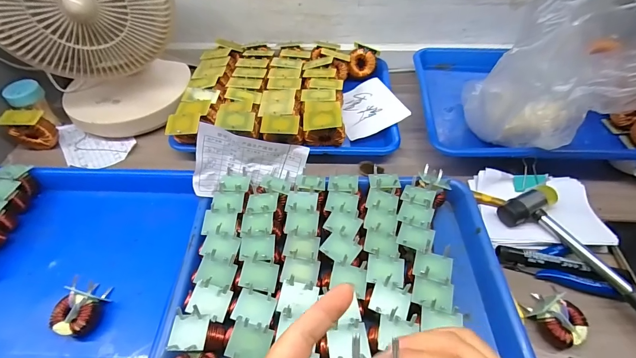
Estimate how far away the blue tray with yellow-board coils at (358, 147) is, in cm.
51.9
